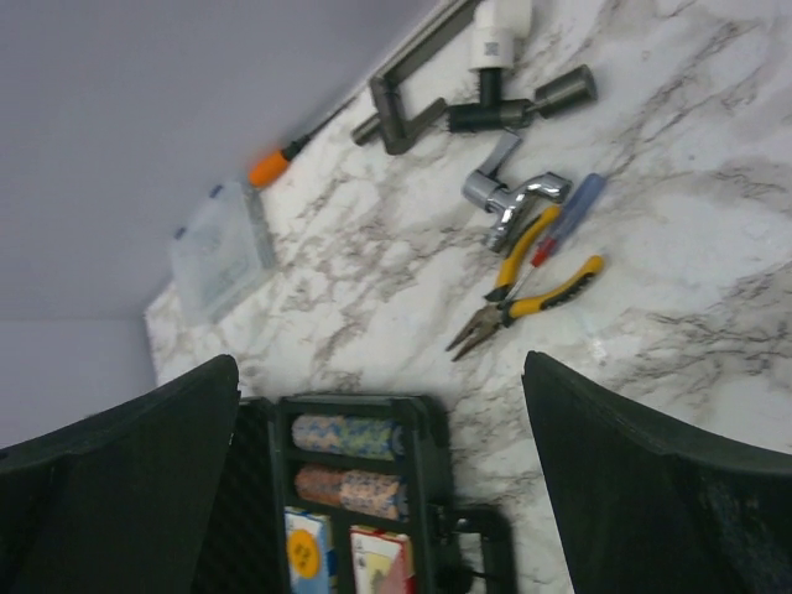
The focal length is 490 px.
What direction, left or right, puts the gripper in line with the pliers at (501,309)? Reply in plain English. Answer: To bring the tool in line with the pliers at (501,309), nudge it right.
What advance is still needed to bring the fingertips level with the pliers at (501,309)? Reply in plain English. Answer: Looking down the gripper's axis, the fingertips are behind the pliers at (501,309) by 17.9 cm.
